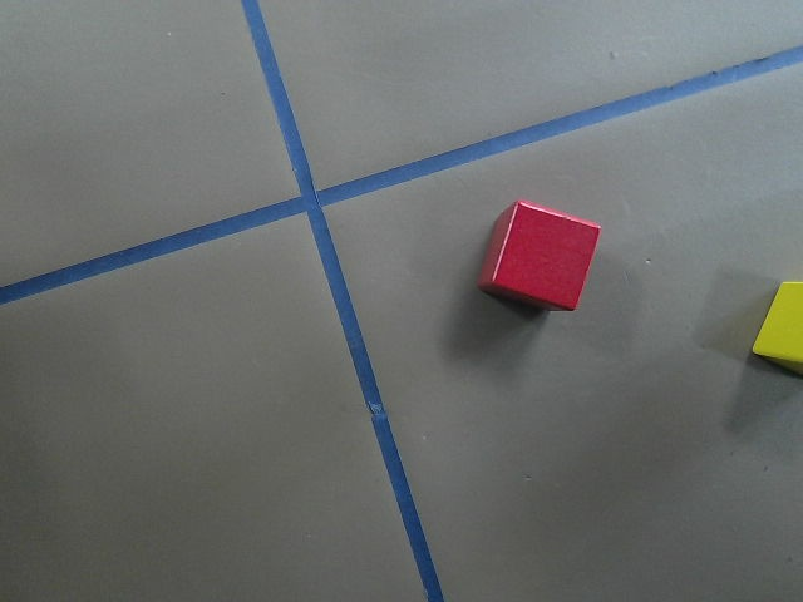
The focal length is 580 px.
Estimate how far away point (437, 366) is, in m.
0.358
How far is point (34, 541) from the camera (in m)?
0.348
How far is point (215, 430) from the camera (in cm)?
35.2
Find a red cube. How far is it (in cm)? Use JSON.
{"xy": [541, 255], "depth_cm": 31.2}
